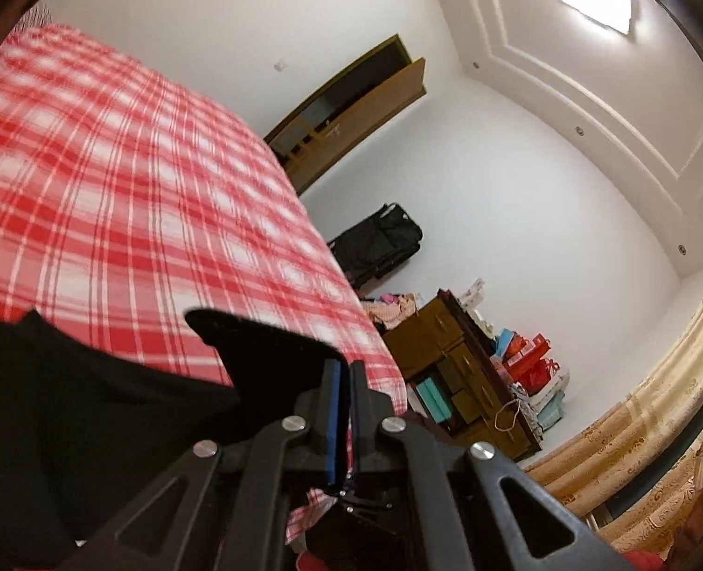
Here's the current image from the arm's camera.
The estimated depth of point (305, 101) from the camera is 219.8 centimeters.
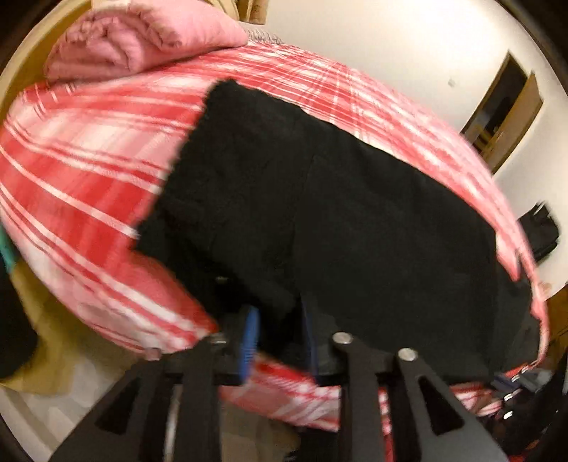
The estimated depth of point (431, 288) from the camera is 14.6 centimeters.
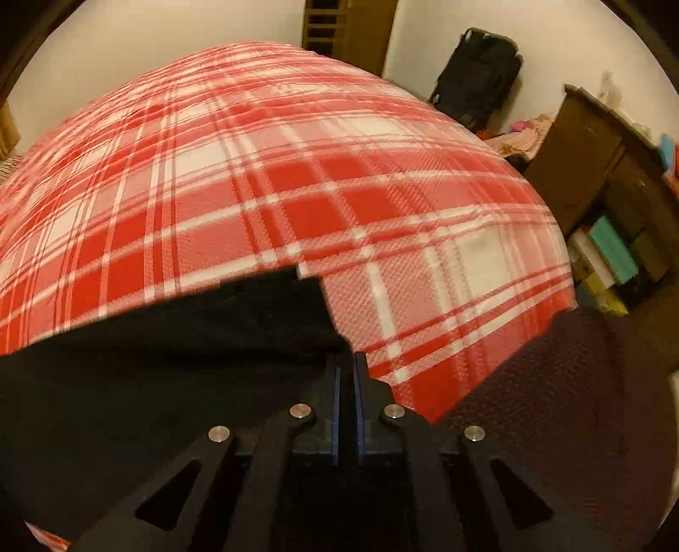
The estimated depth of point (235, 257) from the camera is 13.9 centimeters.
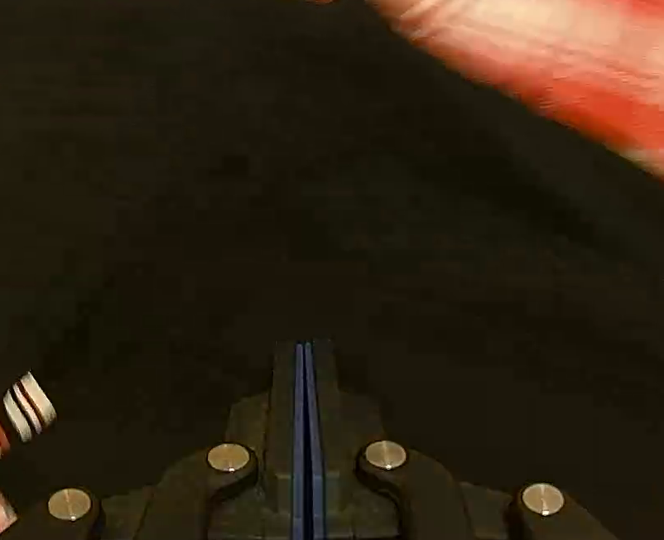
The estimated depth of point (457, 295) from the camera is 15.0 centimeters.
